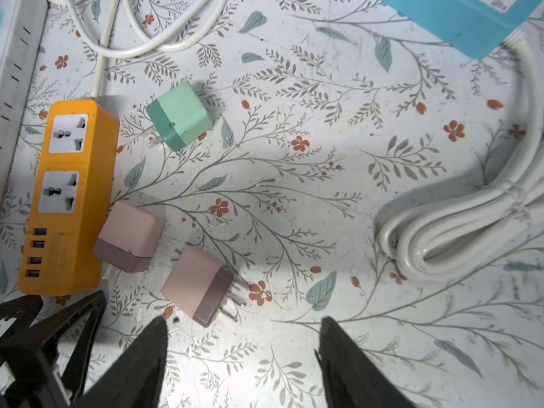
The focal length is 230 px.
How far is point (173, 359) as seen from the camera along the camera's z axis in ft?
0.600

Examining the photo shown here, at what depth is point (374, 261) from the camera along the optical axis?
0.648ft

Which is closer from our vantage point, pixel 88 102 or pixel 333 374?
pixel 333 374

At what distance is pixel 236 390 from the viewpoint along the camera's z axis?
180 mm

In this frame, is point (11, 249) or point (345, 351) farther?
point (11, 249)

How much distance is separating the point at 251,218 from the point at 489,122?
0.707 ft

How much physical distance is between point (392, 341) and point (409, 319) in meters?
0.021

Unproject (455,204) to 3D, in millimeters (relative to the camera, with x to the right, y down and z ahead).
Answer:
(128, 0, 179)

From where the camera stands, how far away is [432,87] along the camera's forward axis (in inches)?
8.78

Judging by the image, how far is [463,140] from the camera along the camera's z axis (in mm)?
215

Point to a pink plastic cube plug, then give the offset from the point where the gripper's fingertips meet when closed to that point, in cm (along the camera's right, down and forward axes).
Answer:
[197,282], offset (-4.6, 0.6, 7.3)

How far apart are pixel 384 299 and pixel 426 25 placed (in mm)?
235

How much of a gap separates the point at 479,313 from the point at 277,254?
0.153 metres

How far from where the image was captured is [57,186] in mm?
175

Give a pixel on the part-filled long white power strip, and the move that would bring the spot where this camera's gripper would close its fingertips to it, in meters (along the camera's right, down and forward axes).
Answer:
(10,98), offset (-0.261, -0.152, 0.109)

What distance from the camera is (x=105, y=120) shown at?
0.198m

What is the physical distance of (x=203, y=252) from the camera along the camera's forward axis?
0.569ft

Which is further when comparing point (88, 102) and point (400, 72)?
point (400, 72)

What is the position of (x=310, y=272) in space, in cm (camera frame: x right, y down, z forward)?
(3.0, 5.3, 19.6)
